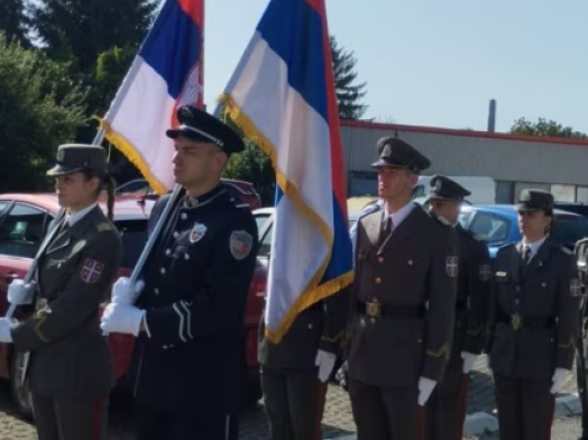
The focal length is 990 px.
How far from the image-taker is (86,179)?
441 centimetres

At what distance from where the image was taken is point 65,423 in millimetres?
4183

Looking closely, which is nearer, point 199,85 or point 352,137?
point 199,85

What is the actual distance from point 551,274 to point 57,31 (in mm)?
47258

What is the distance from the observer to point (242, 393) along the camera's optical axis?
408 centimetres

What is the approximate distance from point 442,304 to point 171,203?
142 cm

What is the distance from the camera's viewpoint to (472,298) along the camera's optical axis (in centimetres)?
630

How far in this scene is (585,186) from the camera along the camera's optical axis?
45.6m

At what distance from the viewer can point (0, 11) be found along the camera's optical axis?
53491mm

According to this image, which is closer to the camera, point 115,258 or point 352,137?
point 115,258

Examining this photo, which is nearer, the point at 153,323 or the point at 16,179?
the point at 153,323

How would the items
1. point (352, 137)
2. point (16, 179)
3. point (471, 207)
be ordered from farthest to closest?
1. point (352, 137)
2. point (16, 179)
3. point (471, 207)

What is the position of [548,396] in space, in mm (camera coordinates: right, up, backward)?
(1448, -1007, -5634)

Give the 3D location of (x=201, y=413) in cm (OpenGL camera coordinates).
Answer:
(-36, -75, -390)

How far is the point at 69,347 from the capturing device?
13.8 ft

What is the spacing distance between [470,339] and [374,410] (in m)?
1.50

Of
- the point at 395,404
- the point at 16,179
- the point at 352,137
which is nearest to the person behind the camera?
the point at 395,404

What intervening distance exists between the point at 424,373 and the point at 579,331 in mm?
1617

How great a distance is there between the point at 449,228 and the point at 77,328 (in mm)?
1876

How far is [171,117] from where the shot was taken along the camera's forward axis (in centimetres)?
533

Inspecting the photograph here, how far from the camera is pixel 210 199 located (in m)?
4.05

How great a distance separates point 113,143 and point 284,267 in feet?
3.78

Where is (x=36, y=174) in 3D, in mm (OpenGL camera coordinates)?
(-7875, 1398, -30744)
